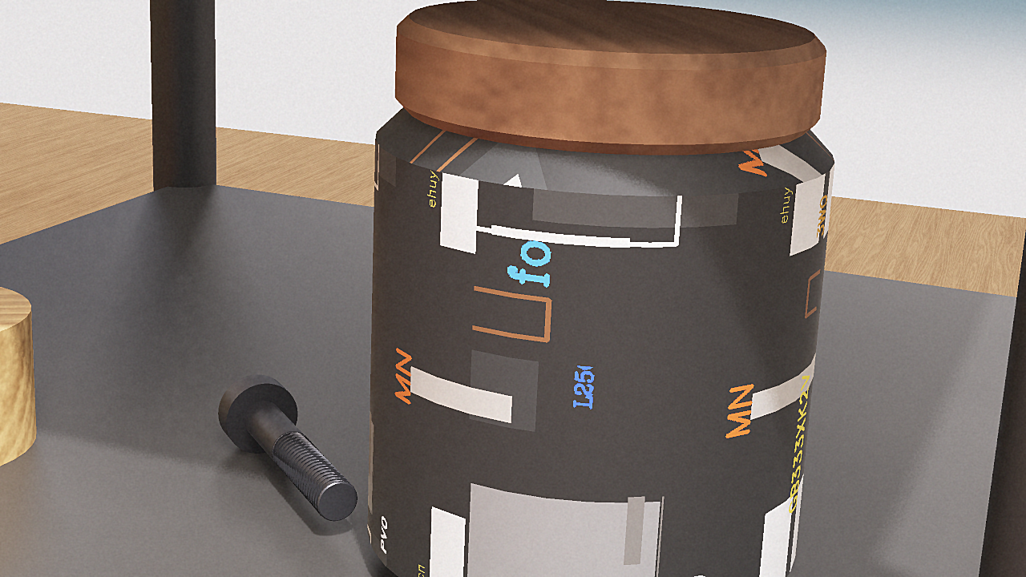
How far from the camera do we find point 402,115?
0.268 meters

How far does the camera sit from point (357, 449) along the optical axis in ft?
1.123

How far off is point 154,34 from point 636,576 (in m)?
0.349

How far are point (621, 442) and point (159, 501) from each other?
4.20 inches

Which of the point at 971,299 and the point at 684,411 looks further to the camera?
the point at 971,299

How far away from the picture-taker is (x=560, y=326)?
0.803 feet

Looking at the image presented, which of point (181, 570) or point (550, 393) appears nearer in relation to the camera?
point (550, 393)

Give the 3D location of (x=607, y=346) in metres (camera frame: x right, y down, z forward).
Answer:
(0.014, 0.009, 0.245)

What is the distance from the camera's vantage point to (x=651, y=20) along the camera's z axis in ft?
0.902

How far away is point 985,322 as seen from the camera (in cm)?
44.9

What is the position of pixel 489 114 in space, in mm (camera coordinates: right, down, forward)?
(-4, -26, 244)

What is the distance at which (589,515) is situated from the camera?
253 mm

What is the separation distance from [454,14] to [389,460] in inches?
2.94

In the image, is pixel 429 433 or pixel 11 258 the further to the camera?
pixel 11 258

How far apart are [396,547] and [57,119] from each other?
555.7 centimetres

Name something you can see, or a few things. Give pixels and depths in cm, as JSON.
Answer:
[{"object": "bolt", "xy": [273, 431], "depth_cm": 32.1}]

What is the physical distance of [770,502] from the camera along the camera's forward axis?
10.49 inches

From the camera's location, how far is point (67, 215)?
4337mm
